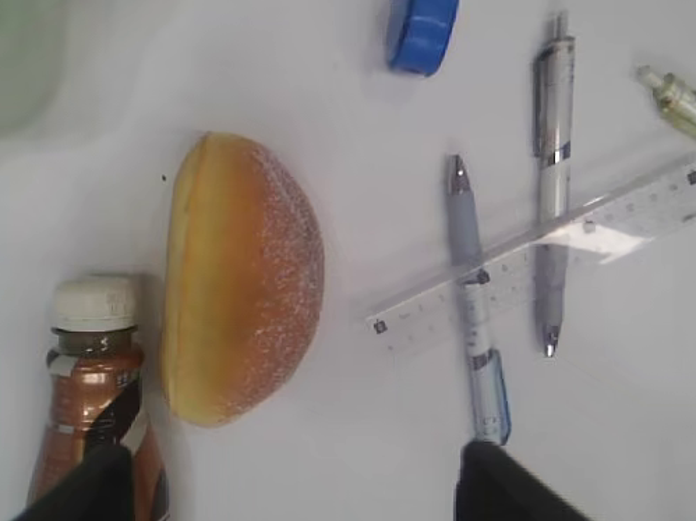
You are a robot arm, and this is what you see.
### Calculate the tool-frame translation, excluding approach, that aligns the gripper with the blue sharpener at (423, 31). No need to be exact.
5 centimeters right, then 8 centimeters up

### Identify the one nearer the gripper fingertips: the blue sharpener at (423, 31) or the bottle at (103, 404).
The bottle

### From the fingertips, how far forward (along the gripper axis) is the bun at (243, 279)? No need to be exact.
Roughly 13 centimeters

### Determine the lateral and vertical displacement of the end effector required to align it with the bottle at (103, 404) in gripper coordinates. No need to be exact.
7 centimeters left, then 5 centimeters down

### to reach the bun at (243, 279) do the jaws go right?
Nope

